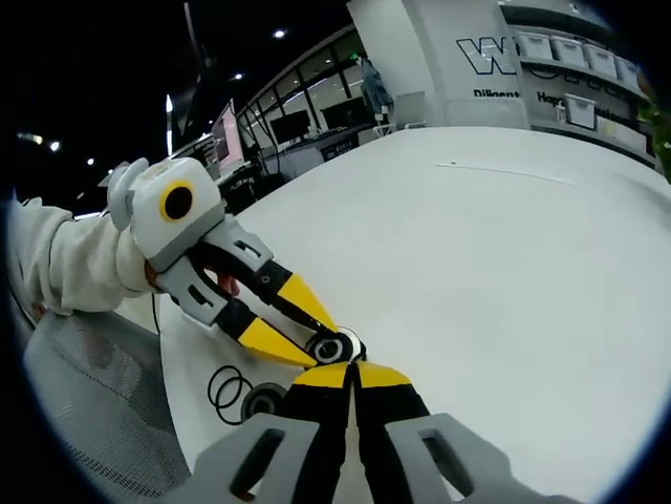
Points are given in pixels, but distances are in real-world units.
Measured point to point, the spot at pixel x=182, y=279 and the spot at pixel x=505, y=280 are 24.0 cm apart.
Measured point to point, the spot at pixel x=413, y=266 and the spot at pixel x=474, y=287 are 6.1 cm apart.
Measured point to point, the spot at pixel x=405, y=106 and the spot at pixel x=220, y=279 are 240.5 cm apart.
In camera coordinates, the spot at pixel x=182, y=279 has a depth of 11.9 cm.
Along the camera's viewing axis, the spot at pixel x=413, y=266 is 19.8 cm out.
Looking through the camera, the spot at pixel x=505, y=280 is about 14.6 cm away.
